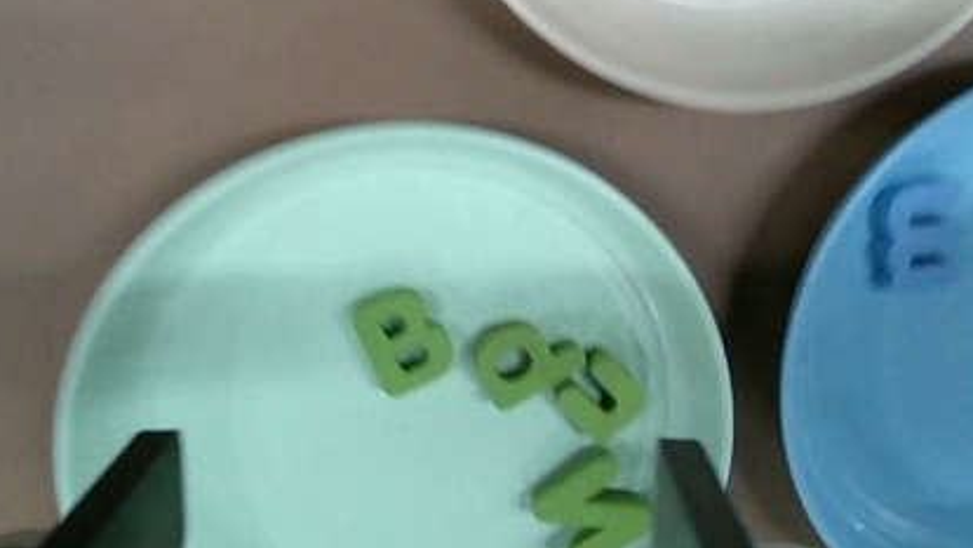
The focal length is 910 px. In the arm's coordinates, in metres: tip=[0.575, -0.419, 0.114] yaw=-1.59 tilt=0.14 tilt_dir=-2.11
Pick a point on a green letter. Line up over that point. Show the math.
Green letter: at (410, 349)
Going straight down, the gripper lands at: (398, 300)
Offset right in the picture ≈ 0.002 m
Offset up in the picture ≈ -0.018 m
Picture right, in the arm's axes = (cos(yaw), sin(yaw)) = (cos(-1.59), sin(-1.59)) = (-0.019, -1.000)
Picture up, in the arm's axes = (-sin(yaw), cos(yaw)) = (1.000, -0.019)
Move = offset right × picture right + offset up × picture up = 0.002 × (-0.019, -1.000) + (-0.018) × (1.000, -0.019) = (-0.018, -0.002) m
Goal = tip + move = (0.575, -0.419) + (-0.018, -0.002) = (0.557, -0.421) m
Distance to move = √((-0.018)² + (-0.002)²) = 0.018 m
Already lined up (within 0.02 m)? 0.018 < 0.02, so yes
